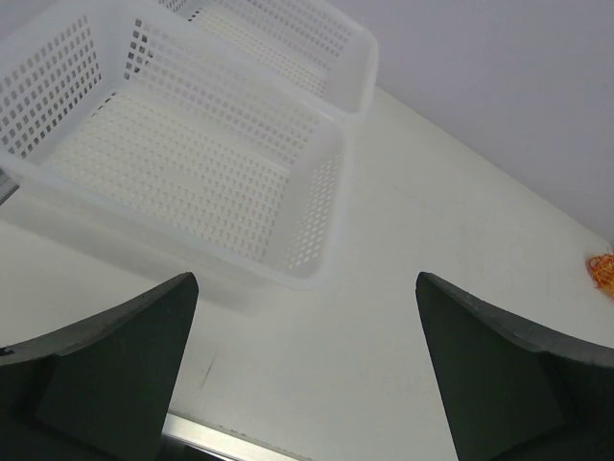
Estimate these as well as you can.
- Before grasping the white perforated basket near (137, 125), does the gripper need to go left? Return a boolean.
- True
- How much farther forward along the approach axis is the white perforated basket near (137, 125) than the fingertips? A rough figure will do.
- About 33 centimetres along the axis.
